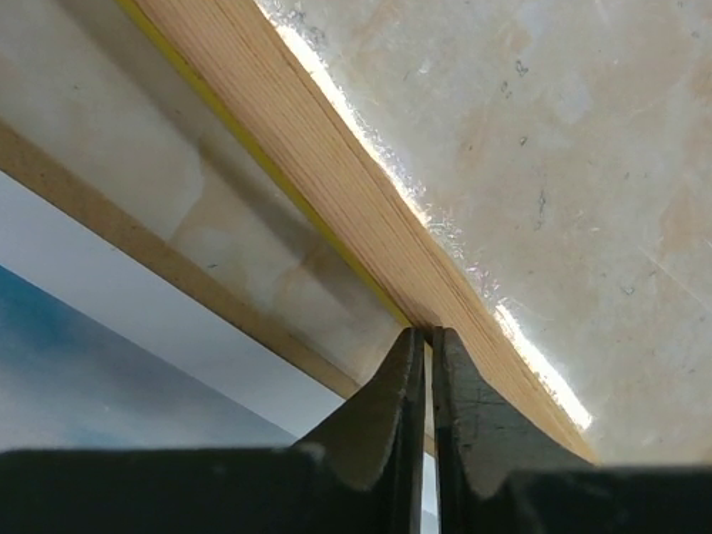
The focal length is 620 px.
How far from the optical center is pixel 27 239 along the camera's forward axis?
0.405ft

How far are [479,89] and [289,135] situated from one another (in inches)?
2.23

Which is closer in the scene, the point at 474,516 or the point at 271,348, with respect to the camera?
the point at 474,516

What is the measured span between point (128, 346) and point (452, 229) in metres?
0.08

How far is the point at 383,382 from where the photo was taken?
0.346 ft

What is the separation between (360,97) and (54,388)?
3.55 inches

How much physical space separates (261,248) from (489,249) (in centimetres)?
6.4

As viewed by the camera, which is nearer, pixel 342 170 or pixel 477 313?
pixel 342 170

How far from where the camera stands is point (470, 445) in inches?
3.03

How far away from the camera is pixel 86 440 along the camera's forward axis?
13.9cm

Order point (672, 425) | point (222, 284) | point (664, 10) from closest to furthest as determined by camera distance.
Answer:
point (222, 284) → point (664, 10) → point (672, 425)

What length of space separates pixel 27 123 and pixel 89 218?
2.1cm

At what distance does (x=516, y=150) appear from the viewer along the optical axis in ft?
0.54

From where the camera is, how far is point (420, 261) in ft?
0.47

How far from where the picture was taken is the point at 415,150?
153 millimetres

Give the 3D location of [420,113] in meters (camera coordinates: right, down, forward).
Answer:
(0.016, -0.038, 0.151)

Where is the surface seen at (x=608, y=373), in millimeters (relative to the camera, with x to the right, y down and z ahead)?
(89, 38, 207)

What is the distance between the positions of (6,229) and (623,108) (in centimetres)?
15.9

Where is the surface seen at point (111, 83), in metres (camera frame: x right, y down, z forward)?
(-0.047, -0.036, 0.124)

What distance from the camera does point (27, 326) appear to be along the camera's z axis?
0.13m

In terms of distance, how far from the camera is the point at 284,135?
0.12m

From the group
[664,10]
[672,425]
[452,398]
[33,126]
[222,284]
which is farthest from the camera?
[672,425]

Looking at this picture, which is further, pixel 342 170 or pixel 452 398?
pixel 342 170
